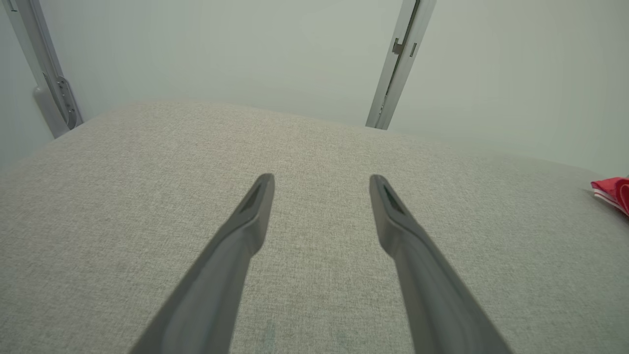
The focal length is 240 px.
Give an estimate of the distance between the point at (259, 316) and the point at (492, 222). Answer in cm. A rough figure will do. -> 27 cm
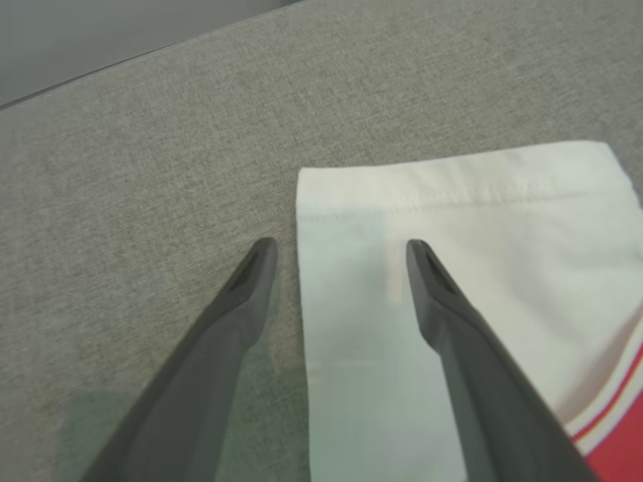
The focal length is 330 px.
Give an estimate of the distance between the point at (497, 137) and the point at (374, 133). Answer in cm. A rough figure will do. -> 5 cm
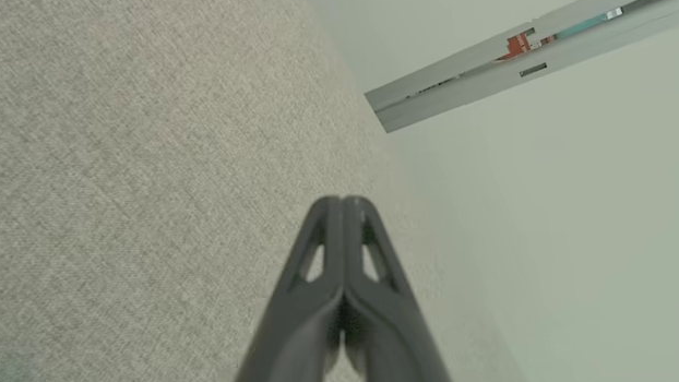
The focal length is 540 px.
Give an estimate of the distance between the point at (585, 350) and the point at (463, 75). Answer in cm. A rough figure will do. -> 61 cm
